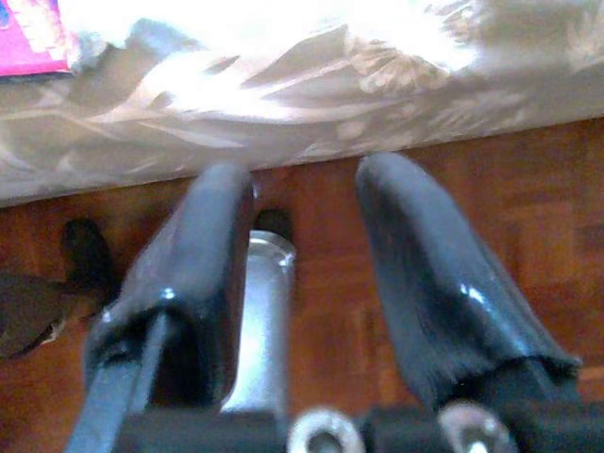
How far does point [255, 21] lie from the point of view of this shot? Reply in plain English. Point [255, 21] sits about 23.0 cm away.
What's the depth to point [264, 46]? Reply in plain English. I'd say 23.7 cm.
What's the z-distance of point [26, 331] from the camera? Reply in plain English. It's roughly 44.3 cm from the lens.
